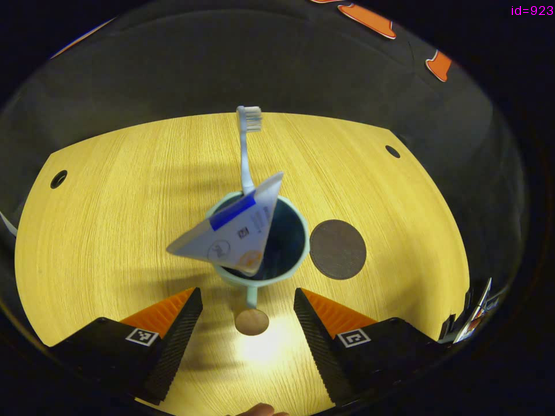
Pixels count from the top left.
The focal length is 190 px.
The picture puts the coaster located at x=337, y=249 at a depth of 11.4 inches.
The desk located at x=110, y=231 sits 8.2 inches from the camera.
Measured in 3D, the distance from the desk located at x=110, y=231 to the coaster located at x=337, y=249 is 15.0 inches.
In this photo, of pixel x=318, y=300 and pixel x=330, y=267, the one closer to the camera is pixel x=318, y=300.
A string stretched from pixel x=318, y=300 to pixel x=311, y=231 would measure 7.0 inches.
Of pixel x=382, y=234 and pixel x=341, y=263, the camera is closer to pixel x=341, y=263.
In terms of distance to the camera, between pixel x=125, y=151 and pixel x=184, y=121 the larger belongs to pixel x=184, y=121.
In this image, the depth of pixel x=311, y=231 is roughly 11.6 inches.
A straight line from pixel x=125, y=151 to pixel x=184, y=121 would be 6.5 inches long.
